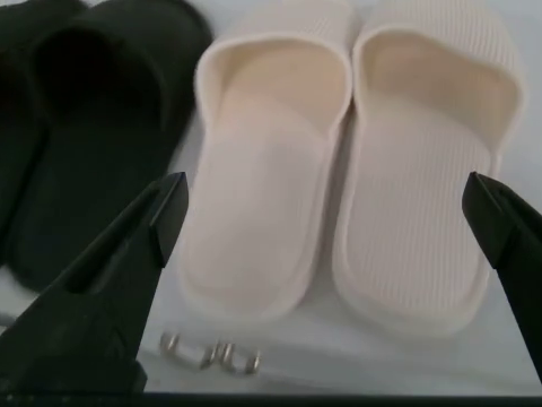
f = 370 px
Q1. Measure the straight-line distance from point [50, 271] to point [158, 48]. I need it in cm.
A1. About 17.9 centimeters, straight-line.

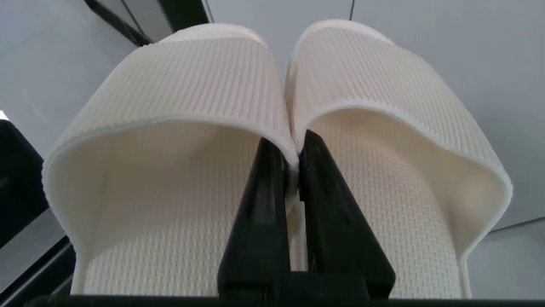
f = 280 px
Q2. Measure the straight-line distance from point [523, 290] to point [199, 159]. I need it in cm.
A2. About 75.1 centimeters, straight-line.

